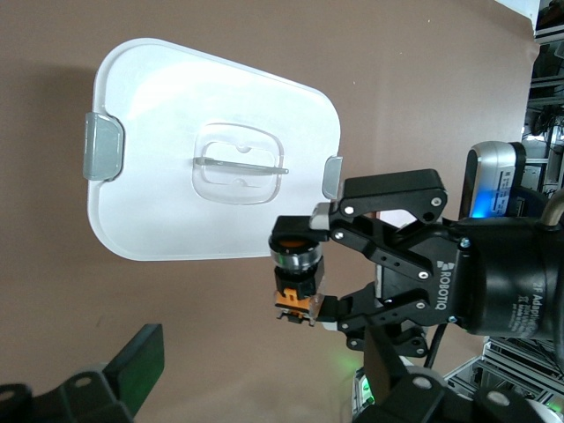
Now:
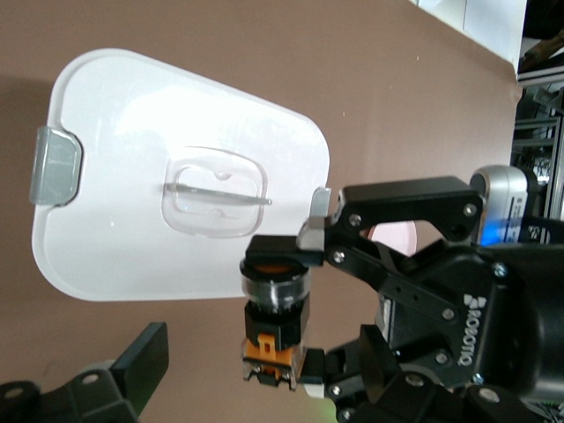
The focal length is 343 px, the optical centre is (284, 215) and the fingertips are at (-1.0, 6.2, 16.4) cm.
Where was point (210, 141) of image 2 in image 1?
[231, 117]
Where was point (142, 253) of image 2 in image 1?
[178, 219]
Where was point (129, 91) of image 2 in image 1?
[160, 76]
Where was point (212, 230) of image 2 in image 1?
[237, 198]
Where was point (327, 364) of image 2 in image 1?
[339, 307]
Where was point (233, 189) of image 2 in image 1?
[254, 161]
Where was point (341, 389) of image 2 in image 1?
[349, 325]
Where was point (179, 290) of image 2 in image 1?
[212, 250]
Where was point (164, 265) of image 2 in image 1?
[197, 229]
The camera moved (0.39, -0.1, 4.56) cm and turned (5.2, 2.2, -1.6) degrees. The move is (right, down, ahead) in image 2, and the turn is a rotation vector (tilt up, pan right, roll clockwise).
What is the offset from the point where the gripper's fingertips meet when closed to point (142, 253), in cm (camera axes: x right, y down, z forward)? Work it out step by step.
In image 1: (178, 219)
Lens distortion: small
With the camera's turn undone = (178, 219) rotated by (-5.2, -2.2, 1.6) degrees = (162, 247)
Parallax in x = 162 − 142 = 20 px
Pixels from centre = 162 − 284 = -122 px
Depth = (focal length × move right − pixels from centre × move ahead) / parallax = (343 × 0.39 − (-122) × 4.56) / 20 = (133.77 − (-556.32)) / 20 = 690.09 / 20 = 34.5 cm
Right of the camera = (x − centre x) × depth / focal length = (142 − 284) × 34.5 / 343 = -14.3 cm
Down from the camera = (y − centre y) × depth / focal length = (253 − 215) × 34.5 / 343 = 3.8 cm
Offset = (right, down, depth) − fingertips = (-14.3, 3.8, 34.5) − (-1.0, 6.2, 16.4) = (-13.3, -2.4, 18.1) cm
Between the fingers? no
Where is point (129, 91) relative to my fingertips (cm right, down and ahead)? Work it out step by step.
In image 1: (160, 76)
Lens distortion: small
With the camera's turn undone = (160, 76) rotated by (-5.2, -2.2, 1.6) degrees = (153, 106)
Parallax in x = 153 − 129 = 24 px
Pixels from centre = 153 − 284 = -131 px
Depth = (focal length × move right − pixels from centre × move ahead) / parallax = (343 × 0.39 − (-131) × 4.56) / 24 = (133.77 − (-597.36)) / 24 = 731.13 / 24 = 30.5 cm
Right of the camera ≈ -14.0 cm
Down from the camera ≈ -11.2 cm
Offset = (right, down, depth) − fingertips = (-14.0, -11.2, 30.5) − (-1.0, 6.2, 16.4) = (-13.0, -17.4, 14.1) cm
Between the fingers? no
